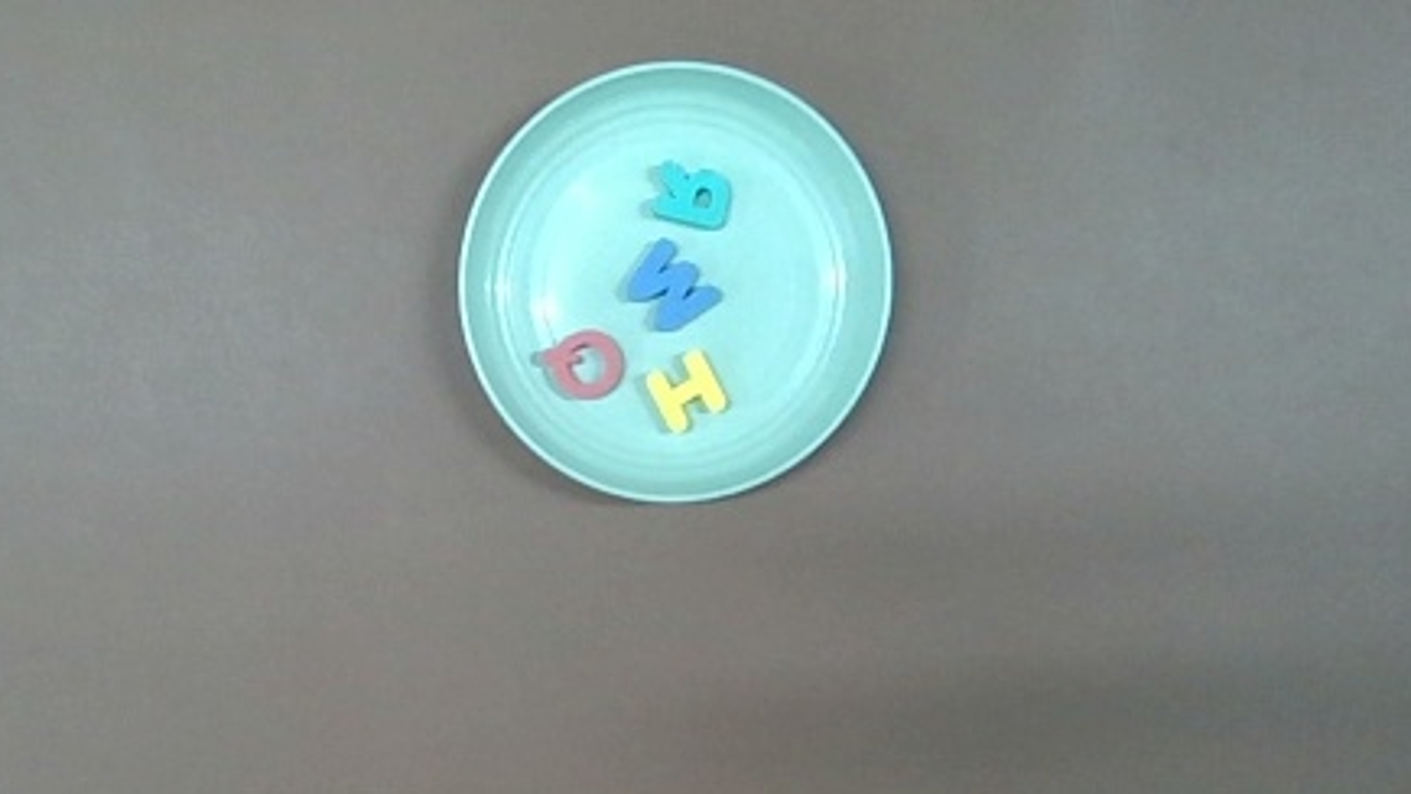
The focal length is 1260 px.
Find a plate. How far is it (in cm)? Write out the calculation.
Position in the image: (564, 232)
Endpoints: (676, 63), (676, 502)
Apparent size = 502 - 63 = 439 px
Physical size ≈ 20.0 cm
Depth = focal length × physical size / apparent size = 1260 × 20.0 / 439 = 57.4 cm
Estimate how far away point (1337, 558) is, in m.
0.620
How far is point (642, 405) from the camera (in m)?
0.607
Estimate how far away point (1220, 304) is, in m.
0.603
